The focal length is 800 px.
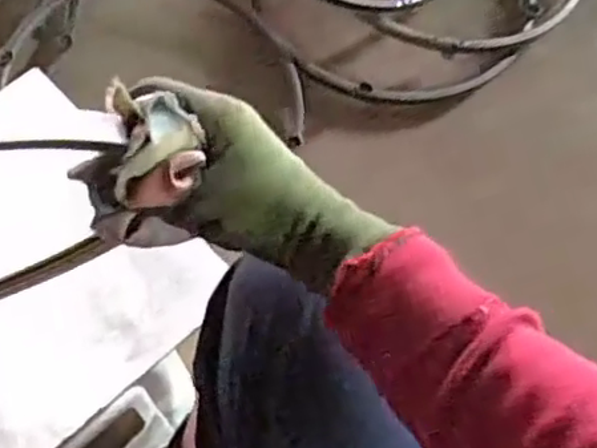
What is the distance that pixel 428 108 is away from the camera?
4.008ft

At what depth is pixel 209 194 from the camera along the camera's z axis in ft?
1.301

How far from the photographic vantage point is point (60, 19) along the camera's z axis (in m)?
1.068

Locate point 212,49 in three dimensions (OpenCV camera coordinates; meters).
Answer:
(-0.123, -0.246, 1.119)

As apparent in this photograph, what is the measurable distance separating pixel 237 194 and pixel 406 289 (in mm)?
91

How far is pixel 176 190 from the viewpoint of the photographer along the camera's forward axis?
1.250 ft

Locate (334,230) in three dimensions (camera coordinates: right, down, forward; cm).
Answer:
(1.5, 0.3, 38.3)

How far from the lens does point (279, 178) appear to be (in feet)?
1.275

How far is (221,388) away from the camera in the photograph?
21.73 inches

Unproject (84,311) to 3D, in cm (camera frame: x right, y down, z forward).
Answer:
(-18.0, 7.4, 65.3)

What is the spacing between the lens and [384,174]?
1.498 metres

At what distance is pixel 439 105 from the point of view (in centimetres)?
123.0

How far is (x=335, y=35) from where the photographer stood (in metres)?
1.131

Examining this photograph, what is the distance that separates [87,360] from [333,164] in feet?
2.691

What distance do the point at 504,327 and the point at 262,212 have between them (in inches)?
4.70
